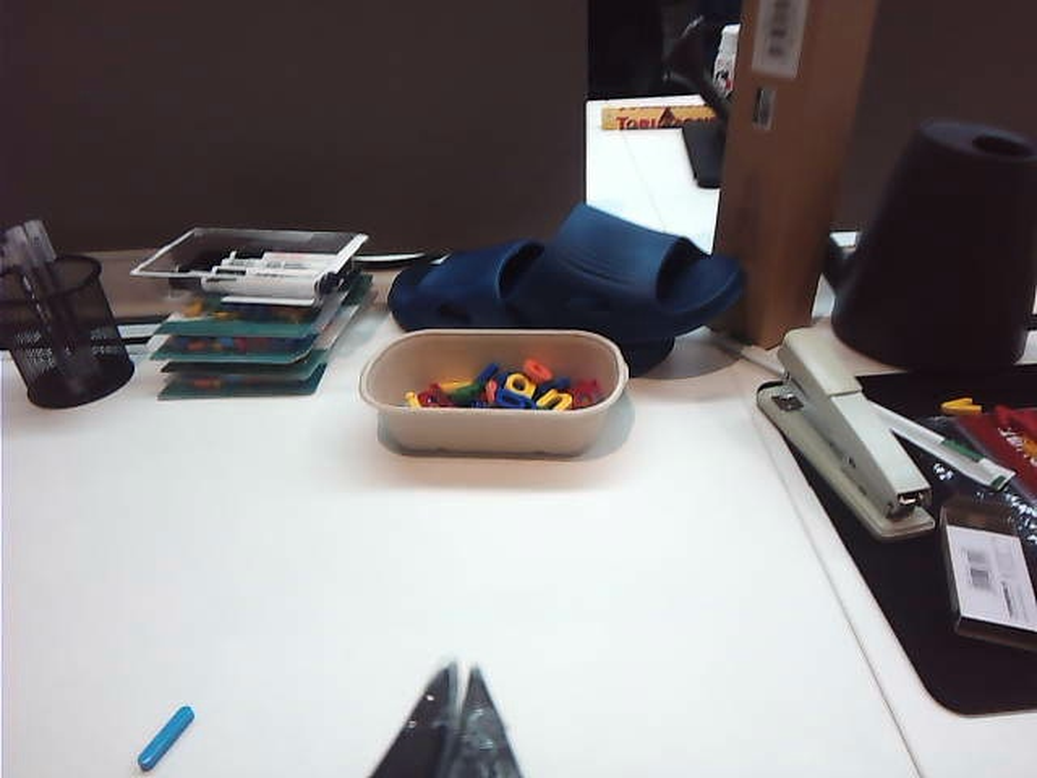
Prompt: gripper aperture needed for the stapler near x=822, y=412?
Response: Roughly 52 mm.

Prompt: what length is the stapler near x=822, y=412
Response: Roughly 153 mm.

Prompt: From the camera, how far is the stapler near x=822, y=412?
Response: Roughly 497 mm.

